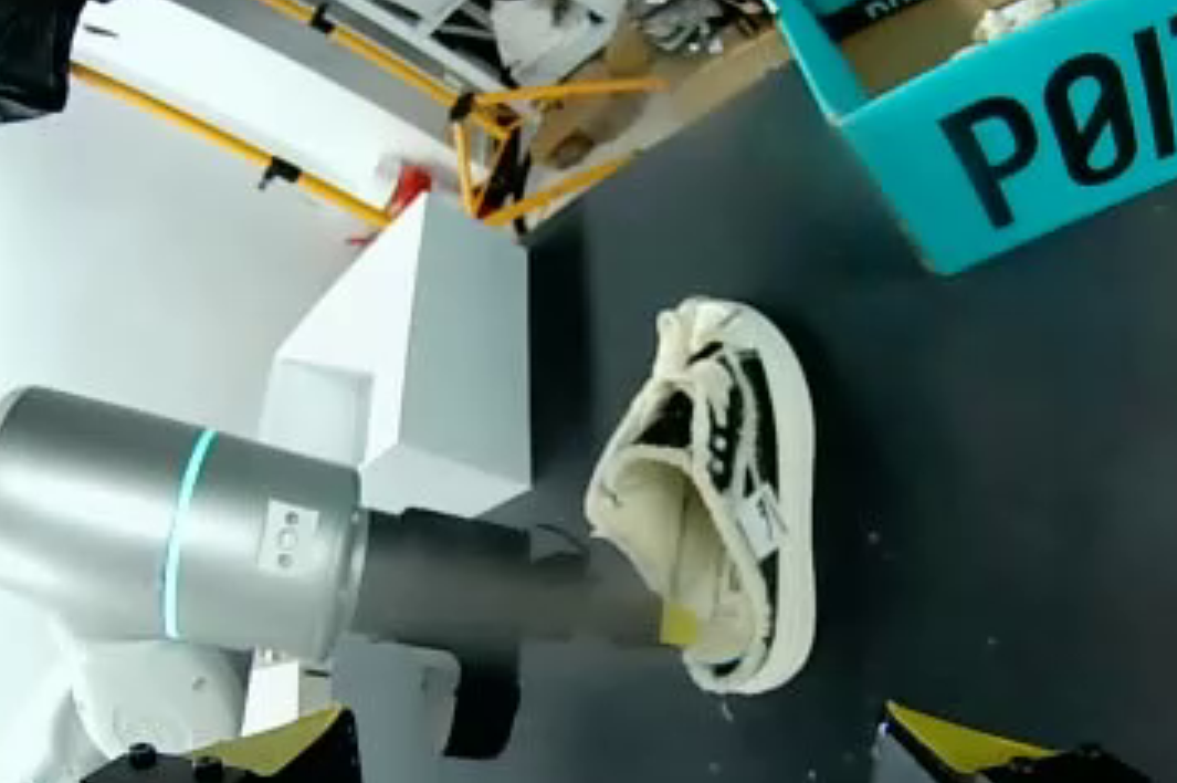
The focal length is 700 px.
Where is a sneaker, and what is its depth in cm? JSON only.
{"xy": [701, 486], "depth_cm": 37.9}
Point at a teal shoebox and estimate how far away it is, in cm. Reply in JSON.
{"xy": [973, 127], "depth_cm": 28.7}
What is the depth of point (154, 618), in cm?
25.2
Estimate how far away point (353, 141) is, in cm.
205.1
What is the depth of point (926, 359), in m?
0.40
